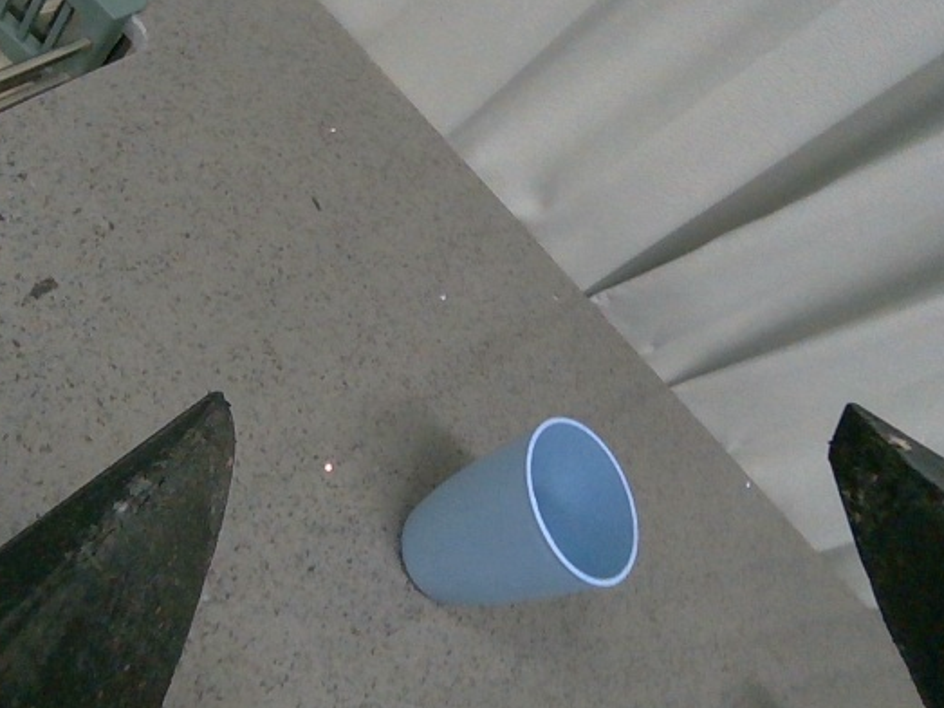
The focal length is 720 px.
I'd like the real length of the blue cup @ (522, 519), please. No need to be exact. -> about 12cm
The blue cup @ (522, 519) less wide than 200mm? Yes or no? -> yes
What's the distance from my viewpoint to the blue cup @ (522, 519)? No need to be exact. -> about 31cm
